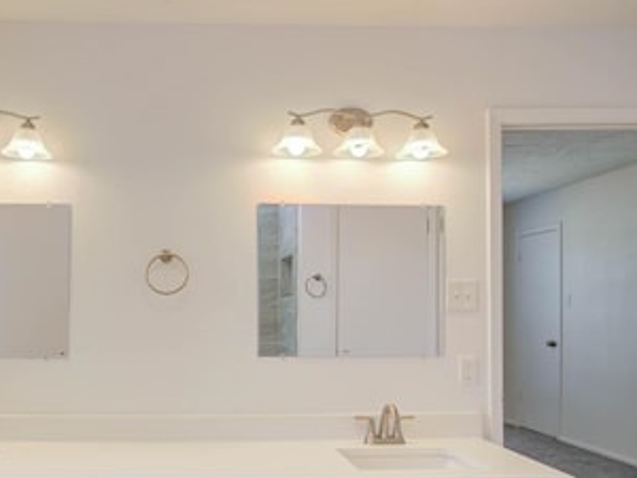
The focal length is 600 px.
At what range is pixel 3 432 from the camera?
6.74 ft

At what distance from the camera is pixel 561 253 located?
6.34 metres

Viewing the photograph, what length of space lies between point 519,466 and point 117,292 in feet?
5.10

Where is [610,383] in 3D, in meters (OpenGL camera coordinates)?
(2.39, -1.26, -5.63)

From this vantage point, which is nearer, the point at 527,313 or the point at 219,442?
the point at 219,442

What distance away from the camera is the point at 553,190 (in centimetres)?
652

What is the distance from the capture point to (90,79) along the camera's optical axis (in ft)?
7.66

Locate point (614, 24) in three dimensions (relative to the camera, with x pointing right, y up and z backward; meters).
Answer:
(1.12, 0.83, -2.84)

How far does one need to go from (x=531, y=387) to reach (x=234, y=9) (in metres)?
5.55

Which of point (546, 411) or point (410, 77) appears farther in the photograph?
point (546, 411)

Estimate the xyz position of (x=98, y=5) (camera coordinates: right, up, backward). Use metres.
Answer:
(-0.83, 0.87, -2.23)

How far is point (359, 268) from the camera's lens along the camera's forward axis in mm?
2515

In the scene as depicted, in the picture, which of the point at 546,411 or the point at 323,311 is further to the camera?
the point at 546,411

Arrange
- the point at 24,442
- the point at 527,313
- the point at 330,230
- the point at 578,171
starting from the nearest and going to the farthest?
the point at 24,442 → the point at 330,230 → the point at 578,171 → the point at 527,313

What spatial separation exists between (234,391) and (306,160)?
0.98 meters

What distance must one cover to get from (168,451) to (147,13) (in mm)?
1667

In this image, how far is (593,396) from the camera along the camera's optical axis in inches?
229

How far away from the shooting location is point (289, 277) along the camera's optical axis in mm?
2438

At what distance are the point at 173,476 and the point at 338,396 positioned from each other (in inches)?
34.0

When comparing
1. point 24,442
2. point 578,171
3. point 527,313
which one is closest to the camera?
point 24,442

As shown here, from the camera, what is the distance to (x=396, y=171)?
261 cm

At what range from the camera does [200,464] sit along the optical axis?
6.26 ft

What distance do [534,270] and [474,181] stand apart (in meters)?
4.42
